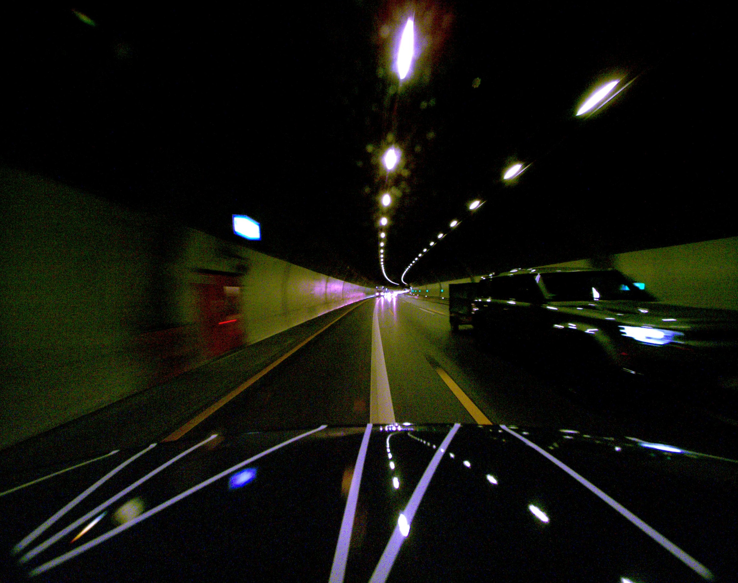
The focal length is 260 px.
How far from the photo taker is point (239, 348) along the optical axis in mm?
7608

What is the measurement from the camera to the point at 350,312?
2182 cm

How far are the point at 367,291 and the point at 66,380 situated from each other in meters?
68.3

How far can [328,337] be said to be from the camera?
979 cm

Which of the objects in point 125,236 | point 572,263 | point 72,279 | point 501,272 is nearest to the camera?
point 72,279

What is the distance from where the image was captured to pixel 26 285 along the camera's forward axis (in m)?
3.05

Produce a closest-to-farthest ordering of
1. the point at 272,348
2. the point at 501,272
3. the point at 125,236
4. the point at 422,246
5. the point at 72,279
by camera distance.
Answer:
the point at 72,279 → the point at 125,236 → the point at 272,348 → the point at 501,272 → the point at 422,246

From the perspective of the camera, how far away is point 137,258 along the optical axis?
436cm

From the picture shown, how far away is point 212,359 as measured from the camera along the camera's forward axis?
21.0 ft

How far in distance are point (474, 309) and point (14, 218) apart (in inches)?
303

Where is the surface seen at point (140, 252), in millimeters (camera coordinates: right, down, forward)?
(-3880, -699, 4371)

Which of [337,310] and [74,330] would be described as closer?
[74,330]

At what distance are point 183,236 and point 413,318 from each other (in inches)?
518

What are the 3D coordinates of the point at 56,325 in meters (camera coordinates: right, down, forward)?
(-4.04, 0.40, 3.33)

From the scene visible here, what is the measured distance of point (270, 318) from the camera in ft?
33.0

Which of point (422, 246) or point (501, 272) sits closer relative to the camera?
point (501, 272)

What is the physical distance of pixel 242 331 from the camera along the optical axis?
25.7 feet

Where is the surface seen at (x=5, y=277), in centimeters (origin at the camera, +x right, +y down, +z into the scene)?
(-404, -18, 287)

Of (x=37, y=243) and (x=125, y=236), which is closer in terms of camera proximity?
(x=37, y=243)

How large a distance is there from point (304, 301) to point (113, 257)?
36.4ft

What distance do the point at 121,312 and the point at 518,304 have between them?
27.5 feet

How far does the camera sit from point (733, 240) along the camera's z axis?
898 cm

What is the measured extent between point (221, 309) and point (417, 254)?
38.4 metres
